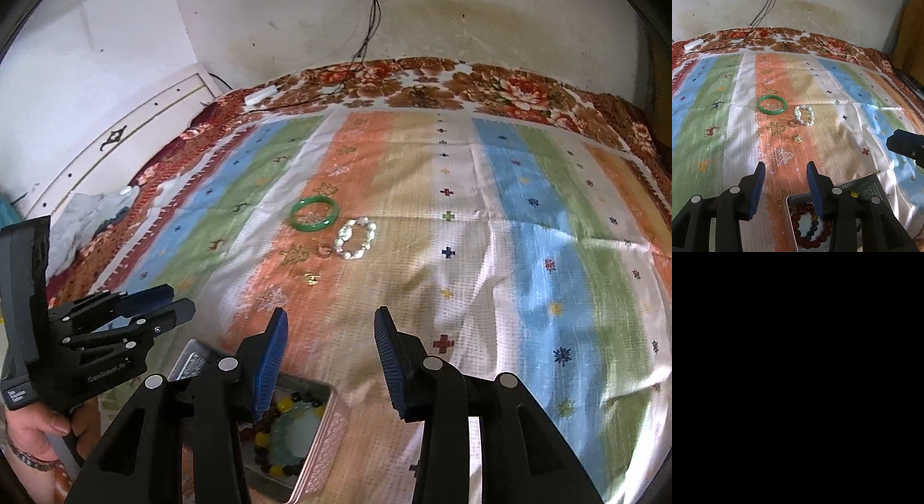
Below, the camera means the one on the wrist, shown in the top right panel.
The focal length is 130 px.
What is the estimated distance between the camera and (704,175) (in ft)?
0.56

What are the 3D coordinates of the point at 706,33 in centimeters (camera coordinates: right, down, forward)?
(-65.6, -72.0, 64.6)

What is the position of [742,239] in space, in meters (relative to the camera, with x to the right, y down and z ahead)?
(-0.073, 0.157, 0.123)

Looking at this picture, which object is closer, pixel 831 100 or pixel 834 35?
pixel 831 100

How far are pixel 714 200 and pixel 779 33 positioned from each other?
100.3cm

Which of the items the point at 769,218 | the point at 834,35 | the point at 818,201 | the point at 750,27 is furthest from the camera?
the point at 834,35

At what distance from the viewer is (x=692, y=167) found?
0.17m

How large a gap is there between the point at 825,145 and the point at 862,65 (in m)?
0.86

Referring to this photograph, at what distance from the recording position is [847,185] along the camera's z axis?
0.524 ft

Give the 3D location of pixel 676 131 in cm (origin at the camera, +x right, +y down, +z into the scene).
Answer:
(-27.5, 0.9, 21.1)

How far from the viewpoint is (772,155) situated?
0.779 ft

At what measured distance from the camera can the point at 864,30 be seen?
887 millimetres

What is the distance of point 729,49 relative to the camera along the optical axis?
0.58 meters

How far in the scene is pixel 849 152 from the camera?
279 millimetres

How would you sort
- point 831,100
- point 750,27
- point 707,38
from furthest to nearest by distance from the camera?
1. point 750,27
2. point 707,38
3. point 831,100

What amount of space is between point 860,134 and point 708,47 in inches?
34.71

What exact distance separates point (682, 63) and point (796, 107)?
2.118 ft

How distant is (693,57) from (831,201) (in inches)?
32.33

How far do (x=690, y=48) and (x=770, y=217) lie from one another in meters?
0.99

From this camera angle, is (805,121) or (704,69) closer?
(805,121)

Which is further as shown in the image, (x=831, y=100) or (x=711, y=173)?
(x=831, y=100)

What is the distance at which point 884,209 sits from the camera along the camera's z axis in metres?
0.06

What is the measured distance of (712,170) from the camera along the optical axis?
18.2cm
